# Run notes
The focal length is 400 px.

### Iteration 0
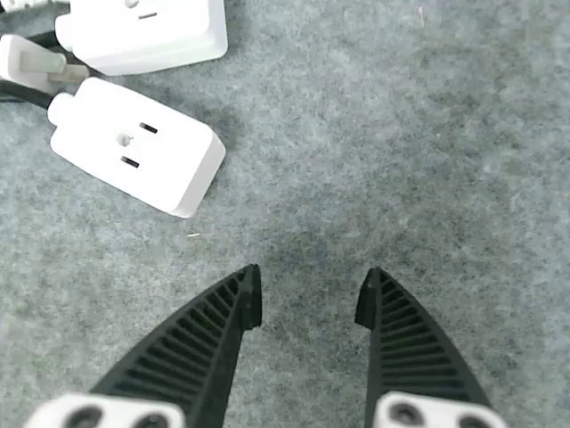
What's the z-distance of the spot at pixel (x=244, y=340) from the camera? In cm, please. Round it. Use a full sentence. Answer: The spot at pixel (x=244, y=340) has a depth from the camera of 14 centimeters.

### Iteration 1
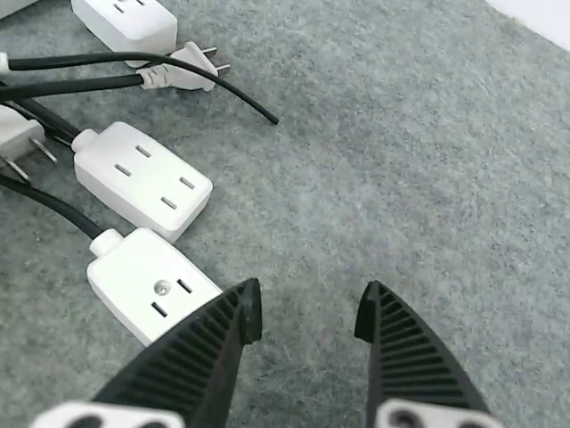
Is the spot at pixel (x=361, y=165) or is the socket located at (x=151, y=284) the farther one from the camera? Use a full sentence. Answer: Between the spot at pixel (x=361, y=165) and the socket located at (x=151, y=284), the one lying at greater depth is the spot at pixel (x=361, y=165).
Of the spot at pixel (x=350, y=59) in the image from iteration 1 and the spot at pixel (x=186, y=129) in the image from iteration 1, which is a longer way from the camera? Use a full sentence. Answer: Of the two, the spot at pixel (x=350, y=59) in the image from iteration 1 and the spot at pixel (x=186, y=129) in the image from iteration 1, the farther is the spot at pixel (x=350, y=59) in the image from iteration 1.
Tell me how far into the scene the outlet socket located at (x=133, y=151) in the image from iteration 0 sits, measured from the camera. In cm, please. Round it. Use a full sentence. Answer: Along the camera's viewing axis, the outlet socket located at (x=133, y=151) in the image from iteration 0 is 13 centimeters out.

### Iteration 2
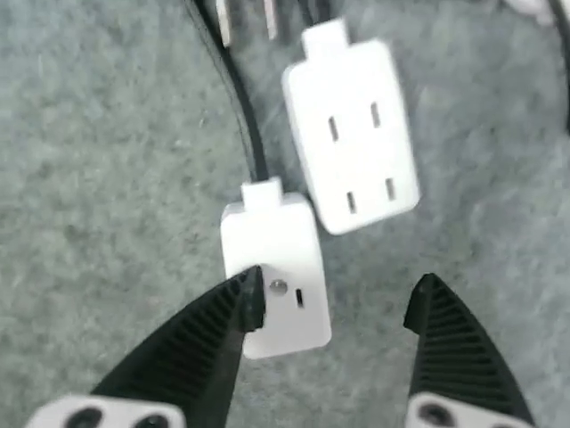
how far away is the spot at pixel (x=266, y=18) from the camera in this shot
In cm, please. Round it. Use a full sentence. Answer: From the viewpoint of this photo, the spot at pixel (x=266, y=18) is 12 centimeters away.
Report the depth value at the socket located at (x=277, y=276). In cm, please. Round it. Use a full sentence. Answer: The depth of the socket located at (x=277, y=276) is 12 centimeters.

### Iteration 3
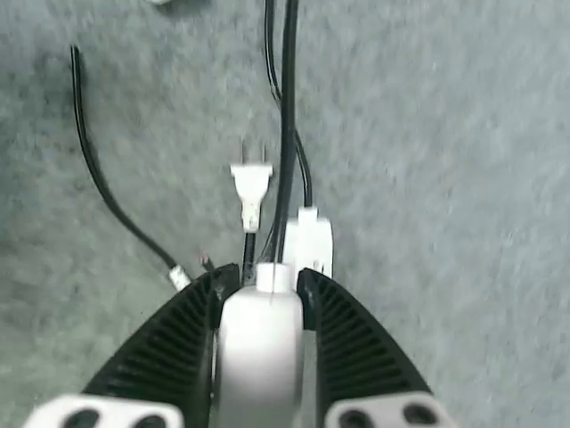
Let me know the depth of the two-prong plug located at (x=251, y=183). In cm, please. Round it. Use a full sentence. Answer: Seen from the camera, the two-prong plug located at (x=251, y=183) lies at a depth of 24 centimeters.
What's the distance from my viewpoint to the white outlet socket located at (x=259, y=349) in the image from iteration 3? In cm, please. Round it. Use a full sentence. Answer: As far as I can tell, the white outlet socket located at (x=259, y=349) in the image from iteration 3 is 11 centimeters from the camera.
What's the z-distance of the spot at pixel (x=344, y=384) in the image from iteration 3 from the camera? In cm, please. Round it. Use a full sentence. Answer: Measured from the camera, the spot at pixel (x=344, y=384) in the image from iteration 3 is 9 centimeters away.
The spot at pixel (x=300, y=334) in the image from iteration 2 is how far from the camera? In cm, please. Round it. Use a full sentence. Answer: The scene depth at the spot at pixel (x=300, y=334) in the image from iteration 2 is 13 centimeters.
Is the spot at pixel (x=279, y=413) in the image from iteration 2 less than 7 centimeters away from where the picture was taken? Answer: Nope
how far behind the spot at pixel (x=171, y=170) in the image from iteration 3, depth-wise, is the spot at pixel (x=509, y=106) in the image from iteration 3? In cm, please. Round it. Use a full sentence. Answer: Relative to the spot at pixel (x=171, y=170) in the image from iteration 3, the spot at pixel (x=509, y=106) in the image from iteration 3 is further back by 7 centimeters.
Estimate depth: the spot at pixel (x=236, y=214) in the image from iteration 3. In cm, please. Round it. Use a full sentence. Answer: The spot at pixel (x=236, y=214) in the image from iteration 3 lies at roughly 24 centimeters from the camera.
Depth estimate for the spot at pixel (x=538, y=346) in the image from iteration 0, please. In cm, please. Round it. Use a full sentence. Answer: The camera sees the spot at pixel (x=538, y=346) in the image from iteration 0 at a depth of 13 centimeters.
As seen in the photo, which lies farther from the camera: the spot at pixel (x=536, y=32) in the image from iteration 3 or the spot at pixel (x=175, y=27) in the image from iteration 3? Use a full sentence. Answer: Ranking the spot at pixel (x=536, y=32) in the image from iteration 3 and the spot at pixel (x=175, y=27) in the image from iteration 3 by depth, the farther comes out as the spot at pixel (x=536, y=32) in the image from iteration 3.
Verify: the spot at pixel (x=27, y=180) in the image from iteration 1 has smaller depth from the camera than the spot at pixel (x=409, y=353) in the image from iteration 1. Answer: Nope
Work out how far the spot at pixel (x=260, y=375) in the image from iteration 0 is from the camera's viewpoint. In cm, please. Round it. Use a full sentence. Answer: Relative to the camera, the spot at pixel (x=260, y=375) in the image from iteration 0 sits at a depth of 14 centimeters.
